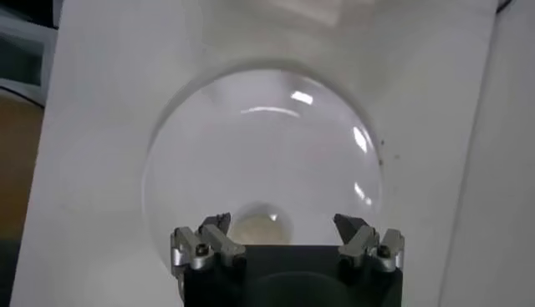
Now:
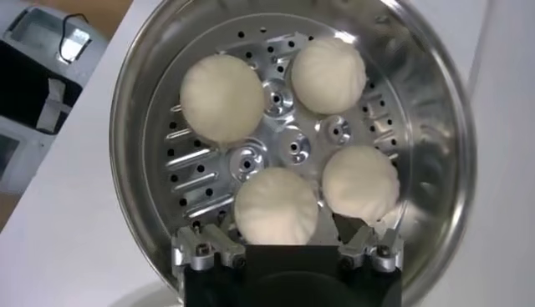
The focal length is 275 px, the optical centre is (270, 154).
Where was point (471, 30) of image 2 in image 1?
out of view
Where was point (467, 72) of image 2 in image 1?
out of view
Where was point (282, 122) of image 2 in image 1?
out of view
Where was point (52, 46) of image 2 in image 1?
out of view
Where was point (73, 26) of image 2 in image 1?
out of view
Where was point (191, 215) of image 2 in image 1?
out of view
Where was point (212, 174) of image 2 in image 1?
out of view
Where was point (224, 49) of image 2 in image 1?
out of view
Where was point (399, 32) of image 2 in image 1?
out of view
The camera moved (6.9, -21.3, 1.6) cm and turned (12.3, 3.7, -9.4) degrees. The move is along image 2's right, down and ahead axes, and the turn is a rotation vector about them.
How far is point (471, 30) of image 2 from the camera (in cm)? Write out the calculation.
In image 1: out of view, so can't triangulate
Depth ≈ 55.9 cm
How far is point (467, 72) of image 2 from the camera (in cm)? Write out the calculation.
In image 1: out of view, so can't triangulate
Depth ≈ 54.0 cm
